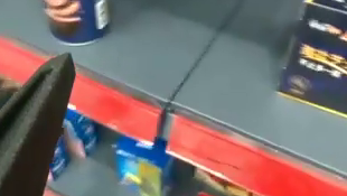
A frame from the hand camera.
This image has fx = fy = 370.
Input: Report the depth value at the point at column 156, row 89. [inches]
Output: about 14.5 in
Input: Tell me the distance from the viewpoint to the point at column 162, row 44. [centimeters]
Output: about 41.2 cm
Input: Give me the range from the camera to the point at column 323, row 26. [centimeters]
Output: about 29.5 cm
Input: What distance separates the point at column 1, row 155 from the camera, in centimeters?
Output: about 8.8 cm
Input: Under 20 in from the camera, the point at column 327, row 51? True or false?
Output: true
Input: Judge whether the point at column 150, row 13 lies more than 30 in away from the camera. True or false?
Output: false
